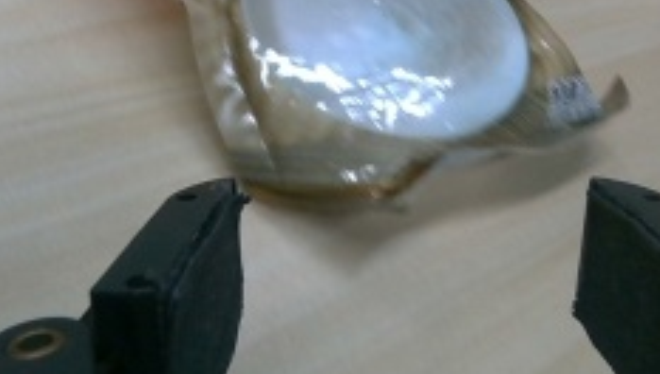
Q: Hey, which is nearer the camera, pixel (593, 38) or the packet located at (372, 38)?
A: packet located at (372, 38)
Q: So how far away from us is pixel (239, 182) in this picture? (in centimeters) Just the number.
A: 16.5
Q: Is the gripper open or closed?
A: It is open.
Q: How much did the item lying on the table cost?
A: Can't tell from the photo.
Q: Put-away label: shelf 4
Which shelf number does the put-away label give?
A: Shelf 4
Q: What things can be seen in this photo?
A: A shiny see-through packet with a round white item inside, two black gripper fingers, and a pale wood-grain surface.
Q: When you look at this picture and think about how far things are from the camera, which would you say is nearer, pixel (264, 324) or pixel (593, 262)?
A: pixel (593, 262)
